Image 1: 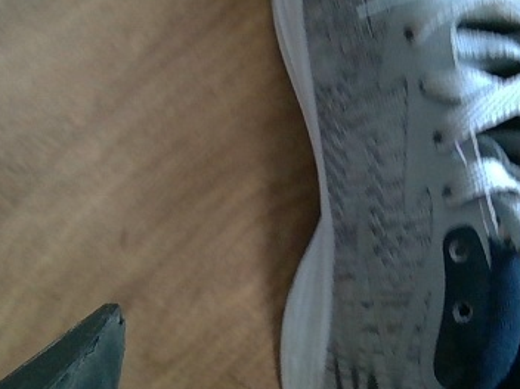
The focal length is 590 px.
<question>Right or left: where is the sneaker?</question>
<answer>Right.</answer>
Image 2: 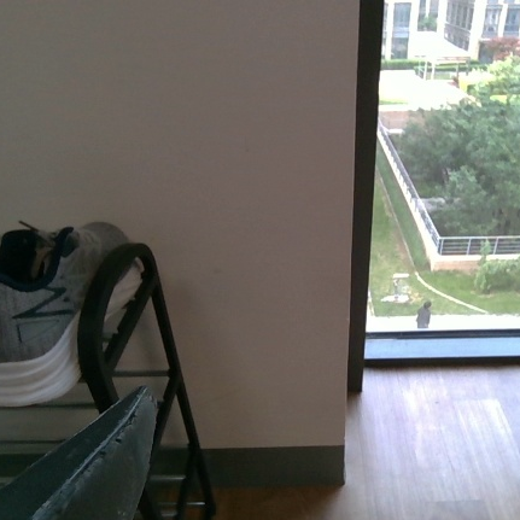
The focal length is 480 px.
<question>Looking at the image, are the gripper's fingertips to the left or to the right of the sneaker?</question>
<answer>Right.</answer>
